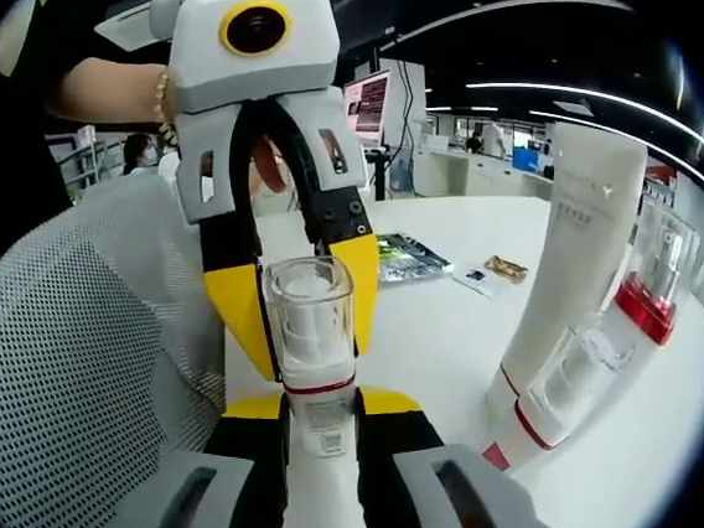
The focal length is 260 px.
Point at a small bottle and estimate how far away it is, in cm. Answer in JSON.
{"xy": [308, 290], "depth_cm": 8.2}
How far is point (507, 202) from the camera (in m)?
0.68
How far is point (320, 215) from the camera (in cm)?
10.5
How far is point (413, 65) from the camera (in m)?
3.47
